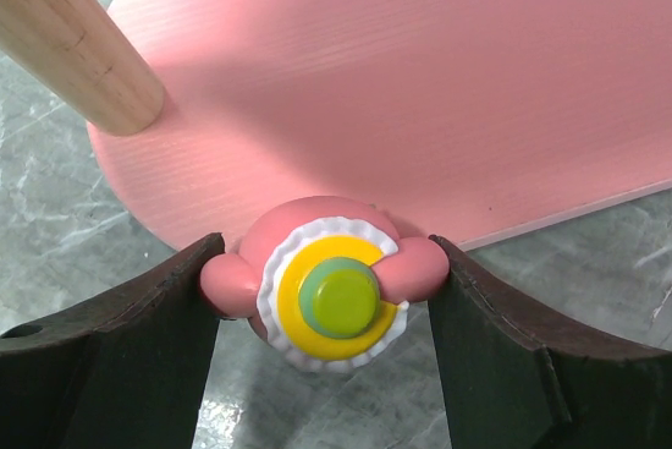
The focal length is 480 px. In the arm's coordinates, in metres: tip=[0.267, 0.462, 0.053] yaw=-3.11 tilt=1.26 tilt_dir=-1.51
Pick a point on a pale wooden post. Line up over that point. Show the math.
Pale wooden post: at (51, 20)
Where the gripper would land: (324, 247)
Offset right in the image ≈ -0.061 m
Offset up in the image ≈ 0.044 m
Image right, in the arm's axes = (cos(yaw), sin(yaw)) = (cos(-3.11), sin(-3.11)) = (-1.000, -0.032)
Image up, in the arm's axes = (-sin(yaw), cos(yaw)) = (0.032, -1.000)
Move = offset right × image right + offset up × image up = -0.061 × (-1.000, -0.032) + 0.044 × (0.032, -1.000) = (0.062, -0.042) m
Goal = tip + move = (0.267, 0.462) + (0.062, -0.042) = (0.329, 0.420) m
Length of the move = √(0.062² + (-0.042)²) = 0.075 m
Lined up to begin with (within 0.02 m)? 0.075 ≥ 0.02, so no
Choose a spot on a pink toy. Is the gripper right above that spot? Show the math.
Pink toy: at (330, 290)
Where the gripper would land: (324, 247)
Offset right in the image ≈ 0.007 m
Offset up in the image ≈ -0.020 m
Image right, in the arm's axes = (cos(yaw), sin(yaw)) = (cos(-3.11), sin(-3.11)) = (-1.000, -0.032)
Image up, in the arm's axes = (-sin(yaw), cos(yaw)) = (0.032, -1.000)
Move = offset right × image right + offset up × image up = 0.007 × (-1.000, -0.032) + (-0.020) × (0.032, -1.000) = (-0.008, 0.020) m
Goal = tip + move = (0.267, 0.462) + (-0.008, 0.020) = (0.259, 0.482) m
Length of the move = √((-0.008)² + 0.020²) = 0.022 m
Lined up (within 0.02 m)? 0.022 ≥ 0.02, so no
